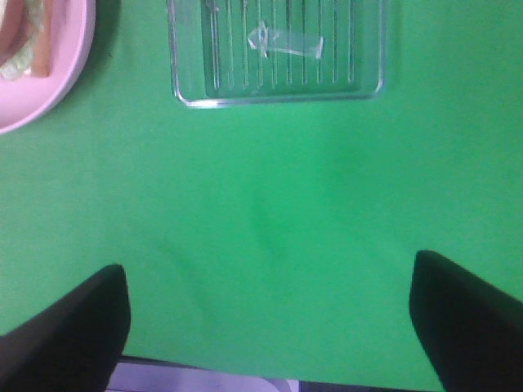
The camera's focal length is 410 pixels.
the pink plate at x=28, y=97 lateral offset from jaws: left by 17.8 centimeters
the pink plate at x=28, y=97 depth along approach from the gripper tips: 22.8 centimeters
